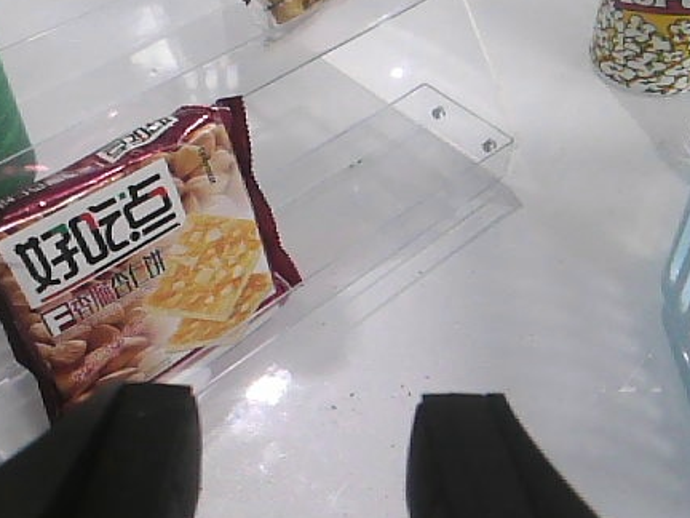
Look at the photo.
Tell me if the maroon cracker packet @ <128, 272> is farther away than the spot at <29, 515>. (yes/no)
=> yes
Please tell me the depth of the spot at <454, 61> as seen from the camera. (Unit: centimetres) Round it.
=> 60
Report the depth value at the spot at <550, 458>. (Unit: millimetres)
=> 393
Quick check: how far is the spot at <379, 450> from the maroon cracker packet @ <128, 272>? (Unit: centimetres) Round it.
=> 15
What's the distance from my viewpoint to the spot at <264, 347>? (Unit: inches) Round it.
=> 17
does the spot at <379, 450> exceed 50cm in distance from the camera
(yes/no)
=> no
